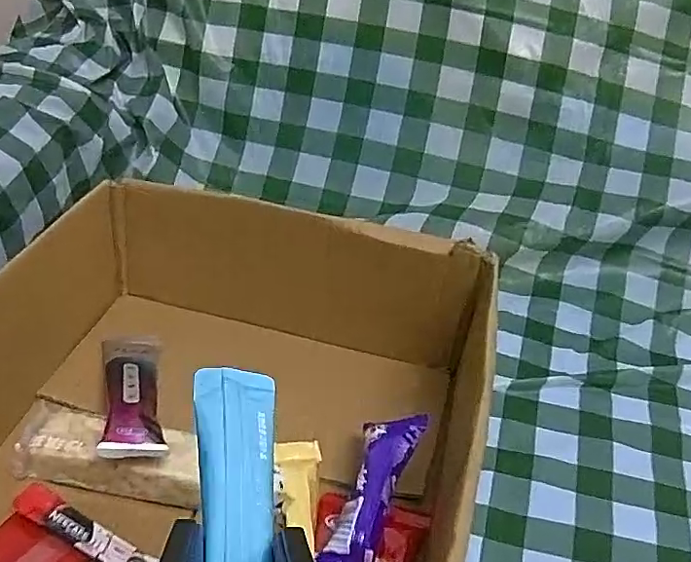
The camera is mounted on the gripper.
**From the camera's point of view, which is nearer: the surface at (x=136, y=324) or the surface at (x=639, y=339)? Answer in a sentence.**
The surface at (x=136, y=324) is nearer the lens.

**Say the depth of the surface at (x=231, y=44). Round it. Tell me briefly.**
Around 70 cm.

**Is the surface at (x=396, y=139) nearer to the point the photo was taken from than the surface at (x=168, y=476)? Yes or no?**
No.

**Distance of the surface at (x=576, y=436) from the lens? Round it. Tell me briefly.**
50 cm or so.

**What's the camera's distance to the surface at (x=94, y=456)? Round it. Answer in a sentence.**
Its depth is about 37 cm.

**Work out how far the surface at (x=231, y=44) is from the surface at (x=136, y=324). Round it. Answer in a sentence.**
The distance is about 33 cm.

